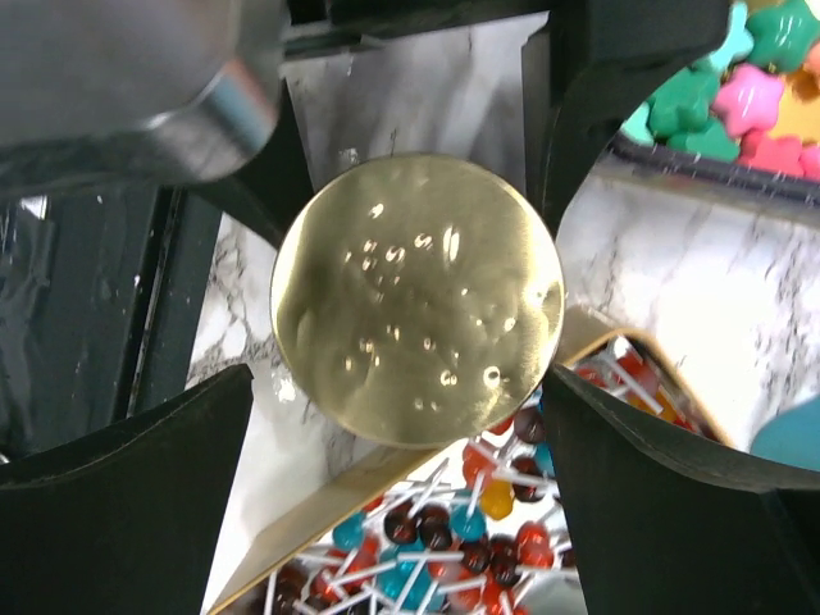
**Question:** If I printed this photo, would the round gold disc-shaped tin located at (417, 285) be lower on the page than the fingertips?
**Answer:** No.

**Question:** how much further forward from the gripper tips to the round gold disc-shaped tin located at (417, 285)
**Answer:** Around 12 mm to go.

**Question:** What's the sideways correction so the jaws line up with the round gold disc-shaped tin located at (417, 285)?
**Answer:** About 7 mm to the right.

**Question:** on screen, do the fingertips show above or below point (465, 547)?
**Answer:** In the picture, the fingertips are above point (465, 547).

